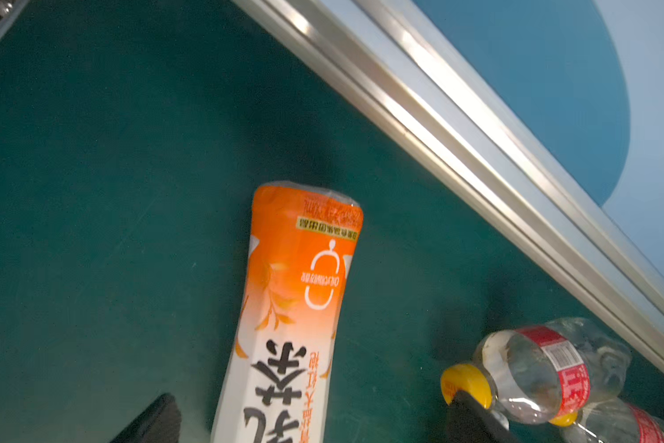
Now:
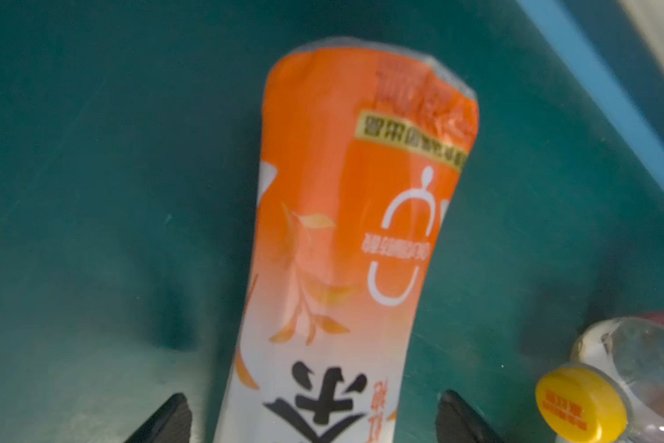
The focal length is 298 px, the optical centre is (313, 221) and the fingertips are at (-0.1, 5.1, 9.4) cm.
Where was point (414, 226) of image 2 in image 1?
[328, 268]
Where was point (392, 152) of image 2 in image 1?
[313, 234]
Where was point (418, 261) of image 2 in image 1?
[332, 286]
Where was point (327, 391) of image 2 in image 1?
[284, 355]
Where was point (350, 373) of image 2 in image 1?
[297, 346]
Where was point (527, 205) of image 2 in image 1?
[430, 255]
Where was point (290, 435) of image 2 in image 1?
[265, 381]
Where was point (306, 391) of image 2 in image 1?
[273, 356]
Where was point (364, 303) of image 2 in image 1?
[303, 307]
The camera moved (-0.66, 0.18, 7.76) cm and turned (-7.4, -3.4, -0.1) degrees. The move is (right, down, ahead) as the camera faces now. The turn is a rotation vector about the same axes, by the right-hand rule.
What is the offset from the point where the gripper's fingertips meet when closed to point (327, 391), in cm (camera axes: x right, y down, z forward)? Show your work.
Match in image 1: (284, 355)
Lens distortion: small
With the camera's turn undone = (284, 355) rotated by (7.4, 3.4, 0.1) degrees = (303, 311)
Disparity in y = 311 − 391 = -80 px
Pixels from centre = 311 − 221 = 90 px
Depth = (focal length × move down − pixels from centre × move ahead) / disparity = (298 × 0.18 − 90 × 7.76) / (-80) = (53.64 − 698.4) / (-80) = -644.76 / (-80) = 8.1 cm
Right of the camera ≈ 0.4 cm
Down from the camera ≈ 4.3 cm
Offset = (right, down, depth) − fingertips = (0.4, 4.3, 8.1) − (-0.1, 5.1, 9.4) = (0.5, -0.8, -1.3) cm
Would closing now pinch that exact spot? maybe
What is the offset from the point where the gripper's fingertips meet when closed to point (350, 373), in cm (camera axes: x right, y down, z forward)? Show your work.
Match in image 1: (297, 346)
Lens distortion: small, but non-square pixels can throw off triangulation
Depth by eye ≈ 8.2 cm
Right of the camera ≈ 1.0 cm
Down from the camera ≈ 3.9 cm
Offset = (right, down, depth) − fingertips = (1.0, 3.9, 8.2) − (-0.1, 5.1, 9.4) = (1.1, -1.2, -1.2) cm
Would closing now pinch that exact spot? maybe
